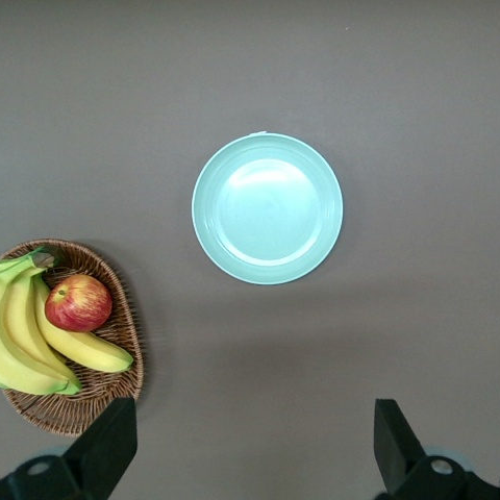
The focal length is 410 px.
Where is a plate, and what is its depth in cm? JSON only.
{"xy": [266, 202], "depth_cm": 54.6}
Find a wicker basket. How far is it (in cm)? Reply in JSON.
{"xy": [65, 416], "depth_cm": 57.5}
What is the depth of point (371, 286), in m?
0.56
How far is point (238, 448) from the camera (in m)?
0.59
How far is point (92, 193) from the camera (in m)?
0.55
